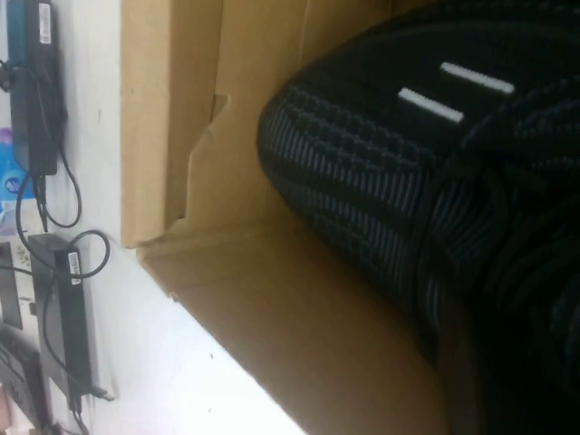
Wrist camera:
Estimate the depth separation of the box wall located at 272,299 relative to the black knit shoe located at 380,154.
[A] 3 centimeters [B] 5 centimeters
[A] 3 centimeters
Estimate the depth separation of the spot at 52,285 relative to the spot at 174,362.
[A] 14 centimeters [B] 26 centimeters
[A] 14 centimeters
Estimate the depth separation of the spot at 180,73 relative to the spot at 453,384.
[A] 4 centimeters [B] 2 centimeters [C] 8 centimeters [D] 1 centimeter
[C] 8 centimeters
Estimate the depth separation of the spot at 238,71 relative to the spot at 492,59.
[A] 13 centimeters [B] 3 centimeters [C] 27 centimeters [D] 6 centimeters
[D] 6 centimeters
